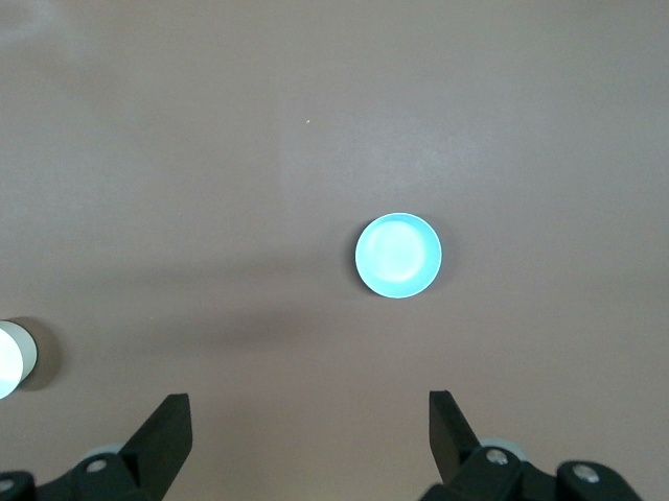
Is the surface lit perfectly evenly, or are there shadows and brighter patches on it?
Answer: The lighting is uneven, with soft shadows and some brighter patches on the surface.
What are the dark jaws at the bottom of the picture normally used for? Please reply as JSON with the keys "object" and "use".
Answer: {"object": "gripper jaws", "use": "grasping and holding objects"}
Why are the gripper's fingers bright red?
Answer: They're black, not red.
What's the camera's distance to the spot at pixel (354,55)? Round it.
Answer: 57 centimeters.
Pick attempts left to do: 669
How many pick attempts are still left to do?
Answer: There are 669 pick attempts left to do.
